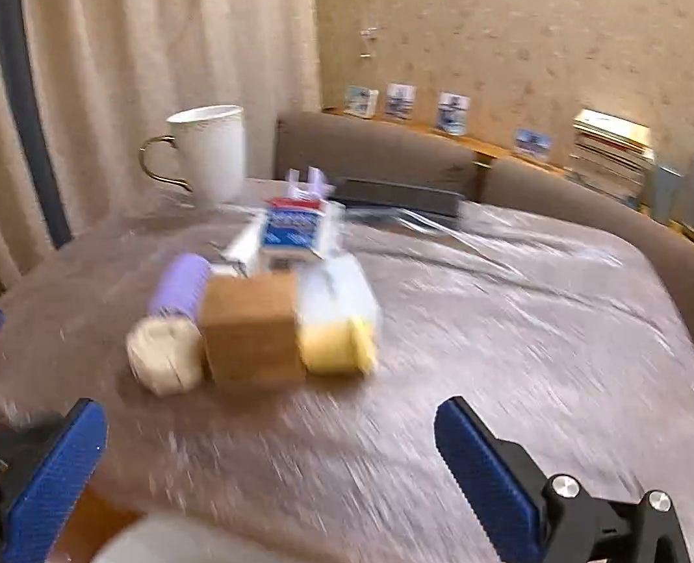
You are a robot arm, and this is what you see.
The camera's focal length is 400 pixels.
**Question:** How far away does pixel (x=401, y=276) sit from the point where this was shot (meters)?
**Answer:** about 0.353m

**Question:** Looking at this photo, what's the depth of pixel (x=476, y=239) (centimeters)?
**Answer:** about 40.9cm

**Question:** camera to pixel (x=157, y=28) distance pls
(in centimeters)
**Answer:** about 111.4cm

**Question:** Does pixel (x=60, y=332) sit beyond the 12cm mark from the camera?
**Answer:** yes

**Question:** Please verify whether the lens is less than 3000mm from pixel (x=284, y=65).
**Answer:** yes

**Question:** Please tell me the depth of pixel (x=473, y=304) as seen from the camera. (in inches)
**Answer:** about 12.6in

